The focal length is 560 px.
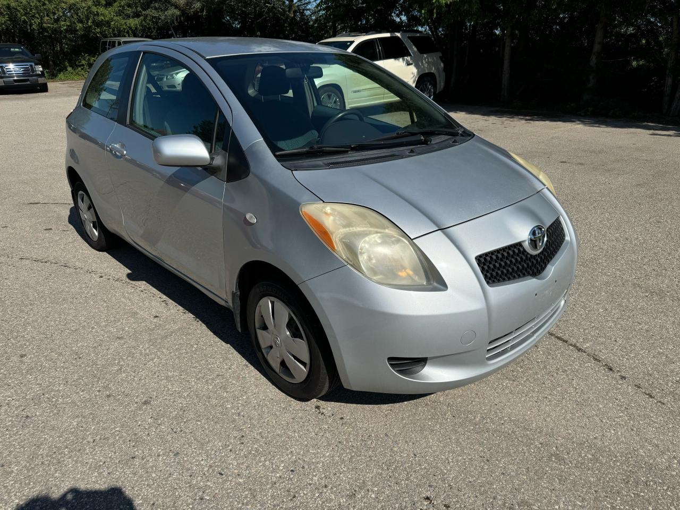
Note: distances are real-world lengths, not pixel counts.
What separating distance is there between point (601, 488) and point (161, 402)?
2.06m

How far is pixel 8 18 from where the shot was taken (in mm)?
24406

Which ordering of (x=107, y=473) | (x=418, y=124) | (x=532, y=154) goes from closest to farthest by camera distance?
1. (x=107, y=473)
2. (x=418, y=124)
3. (x=532, y=154)

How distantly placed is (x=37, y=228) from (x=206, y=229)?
327 centimetres

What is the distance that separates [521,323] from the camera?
2.55 m

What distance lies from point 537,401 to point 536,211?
0.95 metres

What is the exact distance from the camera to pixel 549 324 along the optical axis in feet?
9.33

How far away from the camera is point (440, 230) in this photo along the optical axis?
245 cm

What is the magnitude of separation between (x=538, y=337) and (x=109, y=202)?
3051 millimetres

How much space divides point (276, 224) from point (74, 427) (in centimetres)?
137

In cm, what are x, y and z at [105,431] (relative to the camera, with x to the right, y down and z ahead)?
(-110, 83, 263)

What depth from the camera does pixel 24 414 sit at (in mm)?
2760

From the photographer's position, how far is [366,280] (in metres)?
2.30

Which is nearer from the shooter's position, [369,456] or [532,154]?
[369,456]

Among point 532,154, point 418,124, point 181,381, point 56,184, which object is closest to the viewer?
point 181,381

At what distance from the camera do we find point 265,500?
7.41ft

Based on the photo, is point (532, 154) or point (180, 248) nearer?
point (180, 248)

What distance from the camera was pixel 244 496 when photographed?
227 centimetres

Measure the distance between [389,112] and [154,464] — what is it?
8.13 feet

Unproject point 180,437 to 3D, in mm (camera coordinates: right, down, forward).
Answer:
(-736, 844, 2590)

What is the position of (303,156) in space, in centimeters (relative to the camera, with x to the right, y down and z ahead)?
(-19, -50, 283)

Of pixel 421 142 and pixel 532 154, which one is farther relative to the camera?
pixel 532 154

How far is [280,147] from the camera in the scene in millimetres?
2838
